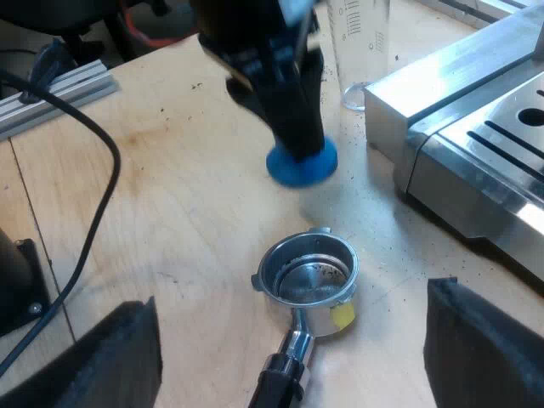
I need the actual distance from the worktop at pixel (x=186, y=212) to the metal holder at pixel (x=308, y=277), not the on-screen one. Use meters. 0.130 m
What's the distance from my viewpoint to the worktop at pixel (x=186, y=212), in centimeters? 40.7 cm
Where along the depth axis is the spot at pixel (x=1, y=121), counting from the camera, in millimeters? 504 mm
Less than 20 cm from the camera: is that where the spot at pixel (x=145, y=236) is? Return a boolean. False
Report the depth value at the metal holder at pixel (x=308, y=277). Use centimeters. 32.4 cm
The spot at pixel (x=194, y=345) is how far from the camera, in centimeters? 32.6 cm
